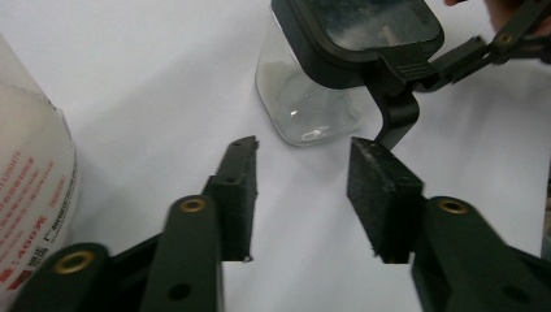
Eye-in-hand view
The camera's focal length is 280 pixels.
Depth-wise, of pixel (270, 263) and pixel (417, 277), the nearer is pixel (417, 277).
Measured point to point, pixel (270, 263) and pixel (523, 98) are 29 cm apart.
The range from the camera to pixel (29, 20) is 20 cm.
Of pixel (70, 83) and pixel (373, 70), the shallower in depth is pixel (373, 70).
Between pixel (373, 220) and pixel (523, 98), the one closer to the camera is pixel (373, 220).
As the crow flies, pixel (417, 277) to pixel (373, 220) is 2 cm.
